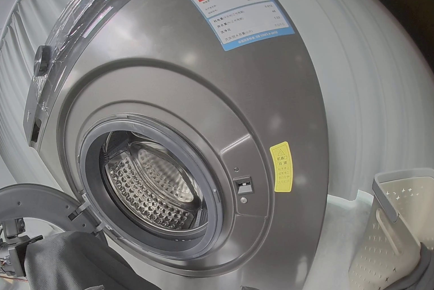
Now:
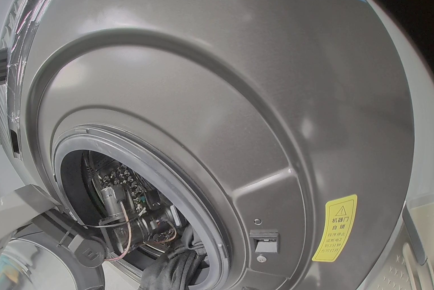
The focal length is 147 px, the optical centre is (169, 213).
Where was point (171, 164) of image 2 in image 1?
[184, 138]
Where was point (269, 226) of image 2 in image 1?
[244, 172]
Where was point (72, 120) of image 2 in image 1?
[111, 110]
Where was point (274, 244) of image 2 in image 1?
[249, 186]
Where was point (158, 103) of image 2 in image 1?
[179, 103]
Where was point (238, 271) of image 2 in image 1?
[229, 218]
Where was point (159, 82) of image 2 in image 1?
[180, 92]
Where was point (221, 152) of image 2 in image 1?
[212, 129]
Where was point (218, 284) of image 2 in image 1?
[215, 235]
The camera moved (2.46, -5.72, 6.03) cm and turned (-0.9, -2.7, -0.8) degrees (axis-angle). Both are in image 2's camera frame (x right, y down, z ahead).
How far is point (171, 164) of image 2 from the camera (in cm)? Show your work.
Match in image 1: (184, 138)
Lens distortion: too large to triangulate
Depth by eye ≈ 9.8 cm
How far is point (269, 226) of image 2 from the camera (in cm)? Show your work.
Match in image 1: (244, 172)
Lens distortion: too large to triangulate
Depth by eye ≈ 8.9 cm
